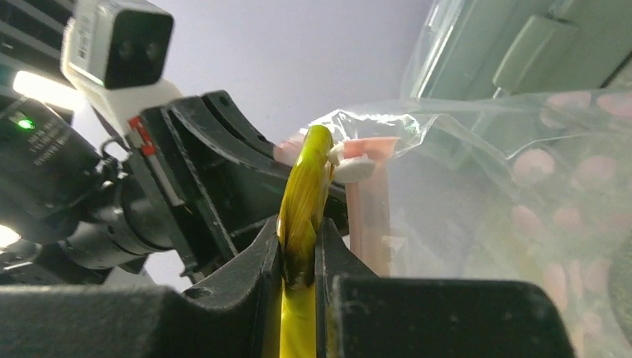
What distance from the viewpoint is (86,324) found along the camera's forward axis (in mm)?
31

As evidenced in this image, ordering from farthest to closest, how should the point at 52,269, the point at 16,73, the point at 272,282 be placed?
the point at 16,73 > the point at 52,269 > the point at 272,282

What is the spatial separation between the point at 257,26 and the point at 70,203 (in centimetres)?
57.7

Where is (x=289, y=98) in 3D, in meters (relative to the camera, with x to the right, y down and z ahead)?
(-0.053, -0.158, 0.708)

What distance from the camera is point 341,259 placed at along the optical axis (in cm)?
9.5

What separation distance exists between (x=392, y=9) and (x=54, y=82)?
2.504 m

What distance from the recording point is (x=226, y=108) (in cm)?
21.1

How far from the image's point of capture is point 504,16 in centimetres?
41.2

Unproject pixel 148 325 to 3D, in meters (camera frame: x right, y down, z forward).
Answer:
(-0.016, 0.014, 0.033)

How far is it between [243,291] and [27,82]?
2842 mm

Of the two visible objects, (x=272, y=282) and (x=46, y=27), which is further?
(x=46, y=27)

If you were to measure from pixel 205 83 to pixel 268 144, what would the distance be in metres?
0.566

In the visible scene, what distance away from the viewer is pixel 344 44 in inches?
27.31

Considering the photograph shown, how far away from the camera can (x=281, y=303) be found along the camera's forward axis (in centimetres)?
11.4

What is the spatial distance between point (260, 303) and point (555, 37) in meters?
0.462

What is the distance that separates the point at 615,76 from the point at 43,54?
9.778 ft

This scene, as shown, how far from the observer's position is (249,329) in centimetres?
6.1

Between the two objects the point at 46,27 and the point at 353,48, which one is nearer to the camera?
the point at 353,48

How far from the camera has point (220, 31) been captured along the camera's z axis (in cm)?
70.5

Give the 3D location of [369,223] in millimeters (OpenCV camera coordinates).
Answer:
(25, 21, 165)

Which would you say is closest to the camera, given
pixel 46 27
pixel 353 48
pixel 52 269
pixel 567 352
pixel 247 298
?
pixel 567 352

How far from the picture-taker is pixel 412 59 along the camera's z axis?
0.626 m

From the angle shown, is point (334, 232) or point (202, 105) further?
point (202, 105)
